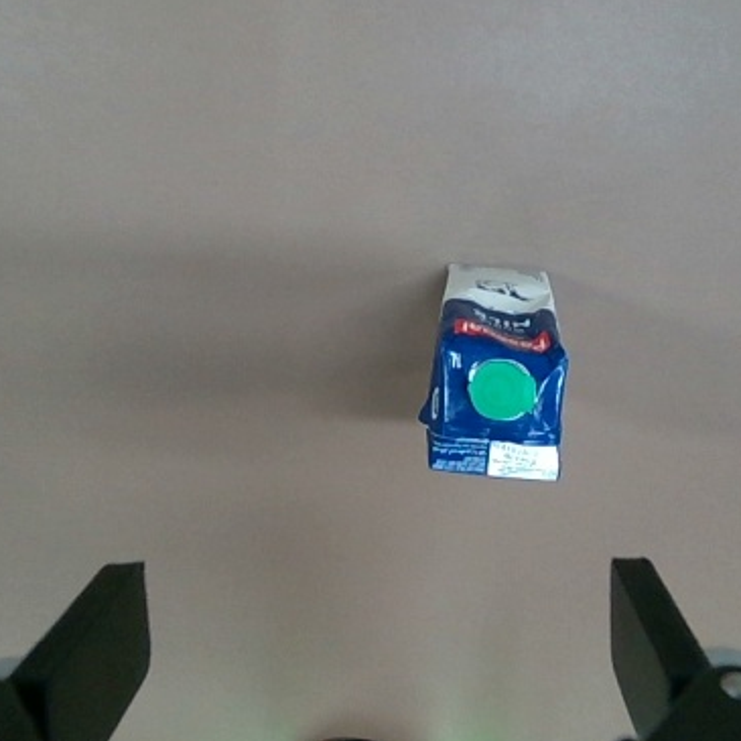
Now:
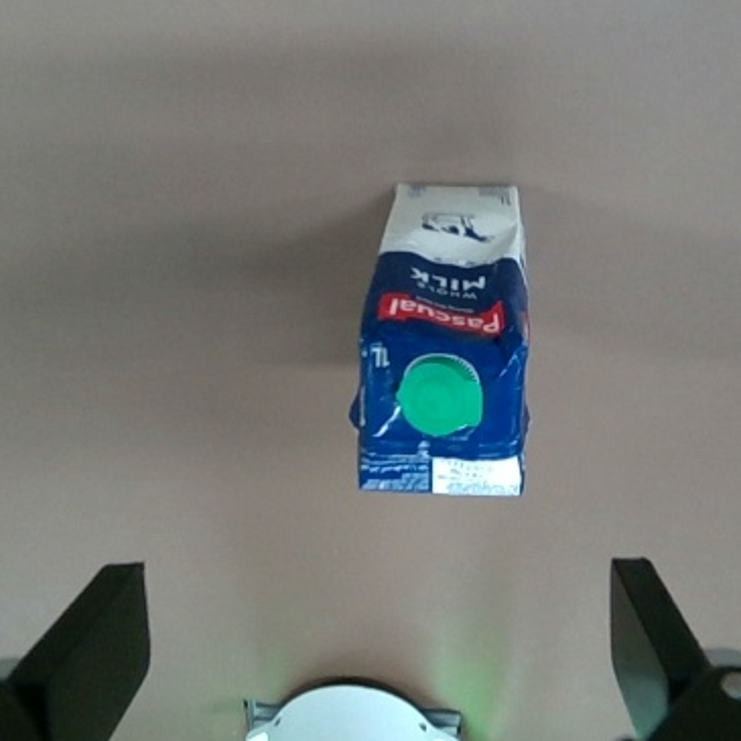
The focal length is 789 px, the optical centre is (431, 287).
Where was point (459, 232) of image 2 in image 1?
[506, 293]
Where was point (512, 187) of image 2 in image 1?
[543, 272]
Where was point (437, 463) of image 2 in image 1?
[494, 448]
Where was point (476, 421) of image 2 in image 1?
[529, 409]
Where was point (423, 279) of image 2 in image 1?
[482, 316]
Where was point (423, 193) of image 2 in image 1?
[472, 270]
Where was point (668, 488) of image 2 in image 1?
[662, 553]
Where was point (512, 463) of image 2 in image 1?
[553, 451]
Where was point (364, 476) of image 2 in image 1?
[434, 456]
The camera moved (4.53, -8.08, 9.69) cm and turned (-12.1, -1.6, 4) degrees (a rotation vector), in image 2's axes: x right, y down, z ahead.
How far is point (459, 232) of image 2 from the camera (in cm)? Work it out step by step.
In image 1: (506, 293)
Lens distortion: small
Corrected for the turn = (506, 293) rotated by (12.1, 1.6, -4) degrees = (525, 118)
Disparity in y = 118 - 232 = -114 px
Pixels from centre = 118 - 287 = -169 px
Depth = (focal length · move down - pixels from centre · move ahead) / disparity = (789 · (-8.08) - (-169) · 9.69) / (-114) = (-6375.12 - (-1637.61)) / (-114) = -4737.51 / (-114) = 41.6 cm
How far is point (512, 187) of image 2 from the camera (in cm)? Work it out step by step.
In image 1: (543, 272)
Lens distortion: small
Corrected for the turn = (543, 272) rotated by (12.1, 1.6, -4) degrees = (562, 93)
Disparity in y = 93 - 187 = -94 px
Pixels from centre = 93 - 287 = -194 px
Depth = (focal length · move down - pixels from centre · move ahead) / disparity = (789 · (-8.08) - (-194) · 9.69) / (-94) = (-6375.12 - (-1879.86)) / (-94) = -4495.26 / (-94) = 47.8 cm
